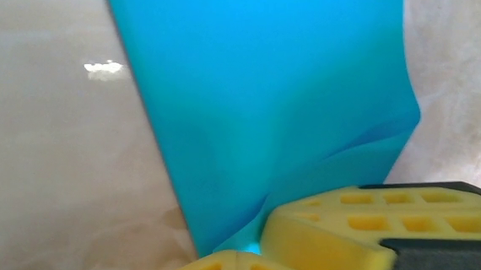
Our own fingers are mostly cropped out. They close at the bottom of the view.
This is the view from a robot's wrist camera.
The axial distance from the jaws to the blue paper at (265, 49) is 2 cm.
The in-plane displacement between the gripper axis and the blue paper amounts to 1 cm right and 6 cm up.
